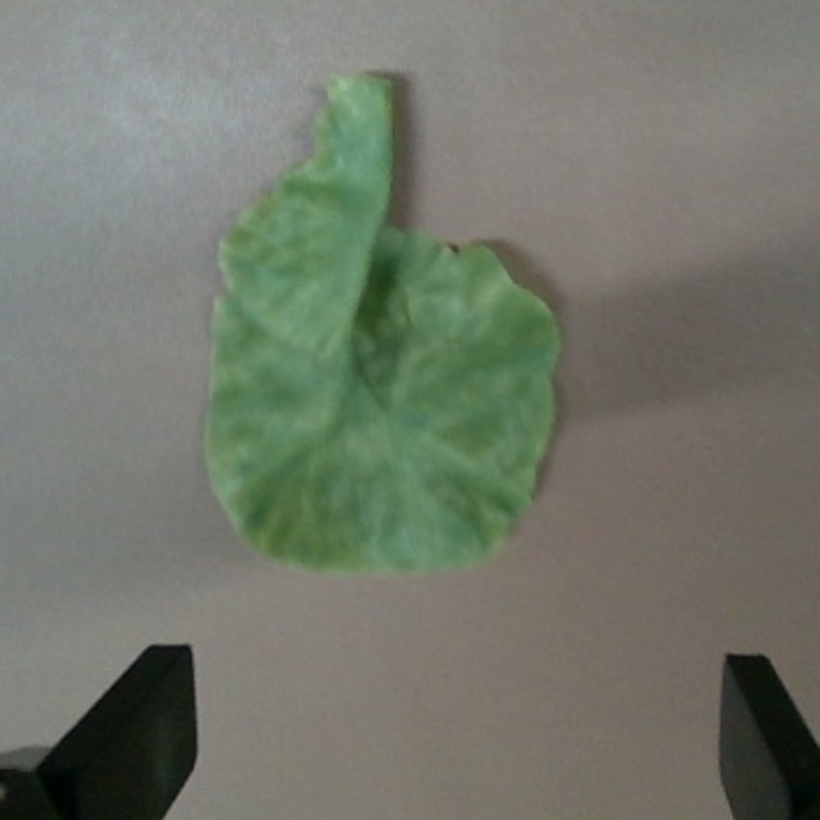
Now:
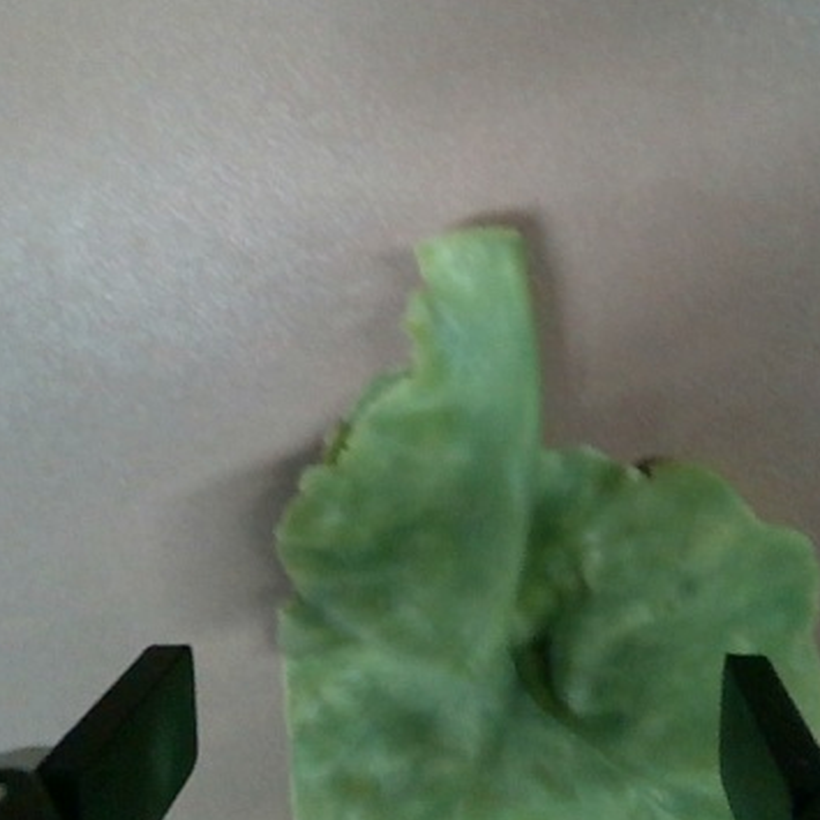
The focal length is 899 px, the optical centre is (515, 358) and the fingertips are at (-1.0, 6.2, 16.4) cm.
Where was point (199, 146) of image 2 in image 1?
out of view
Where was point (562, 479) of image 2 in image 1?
[403, 249]
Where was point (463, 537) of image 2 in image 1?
[332, 267]
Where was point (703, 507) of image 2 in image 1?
[483, 272]
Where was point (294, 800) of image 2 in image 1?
[207, 435]
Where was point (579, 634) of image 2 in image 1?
[403, 354]
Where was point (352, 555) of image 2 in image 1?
[264, 271]
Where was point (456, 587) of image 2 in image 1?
[323, 300]
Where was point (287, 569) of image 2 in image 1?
[224, 277]
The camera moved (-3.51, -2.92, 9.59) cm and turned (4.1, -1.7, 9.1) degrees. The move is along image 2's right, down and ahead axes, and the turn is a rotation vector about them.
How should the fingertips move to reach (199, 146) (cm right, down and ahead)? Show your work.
Same point in image 1: out of view, so can't triangulate
Depth by eye ≈ 14.7 cm
Right of the camera = (x - centre x) × depth / focal length = (199 - 515) × 14.7 / 899 = -5.2 cm
Down from the camera = (y - centre y) × depth / focal length = (146 - 358) × 14.7 / 899 = -3.5 cm
Offset = (right, down, depth) - fingertips = (-5.2, -3.5, 14.7) - (-1.0, 6.2, 16.4) = (-4.2, -9.7, -1.7) cm
Is that point where the fingertips would close? no
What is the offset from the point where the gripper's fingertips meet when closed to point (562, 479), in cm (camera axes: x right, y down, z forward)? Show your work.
Same point in image 1: (403, 249)
Lens distortion: small
Corrected for the turn = (403, 249) rotated by (-4.1, 1.7, -9.1) degrees = (420, 331)
Disparity in y = 331 - 479 = -148 px
Pixels from centre = 331 - 358 = -27 px
Depth = (focal length × move down - pixels from centre × move ahead) / disparity = (899 × (-2.92) - (-27) × 9.59) / (-148) = (-2625.08 - (-258.93)) / (-148) = -2366.15 / (-148) = 16.0 cm
Right of the camera = (x - centre x) × depth / focal length = (562 - 515) × 16.0 / 899 = 0.8 cm
Down from the camera = (y - centre y) × depth / focal length = (479 - 358) × 16.0 / 899 = 2.2 cm
Offset = (right, down, depth) - fingertips = (0.8, 2.2, 16.0) - (-1.0, 6.2, 16.4) = (1.8, -4.0, -0.4) cm
Is that point where the fingertips would close? no
